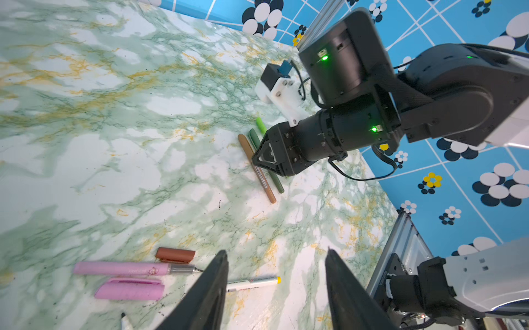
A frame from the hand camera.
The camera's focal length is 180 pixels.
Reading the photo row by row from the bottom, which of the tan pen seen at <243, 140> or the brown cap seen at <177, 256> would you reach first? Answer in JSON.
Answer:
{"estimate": "the brown cap"}
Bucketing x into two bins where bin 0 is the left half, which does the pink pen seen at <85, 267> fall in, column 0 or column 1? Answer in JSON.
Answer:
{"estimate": "column 0"}
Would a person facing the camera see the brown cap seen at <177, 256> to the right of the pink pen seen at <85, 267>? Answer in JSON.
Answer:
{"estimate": "no"}
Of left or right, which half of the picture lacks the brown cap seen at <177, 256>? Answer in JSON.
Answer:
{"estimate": "right"}
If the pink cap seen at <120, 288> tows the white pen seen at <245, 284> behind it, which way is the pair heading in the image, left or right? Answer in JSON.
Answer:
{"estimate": "left"}
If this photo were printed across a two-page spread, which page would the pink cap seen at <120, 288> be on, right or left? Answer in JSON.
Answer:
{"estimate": "left"}
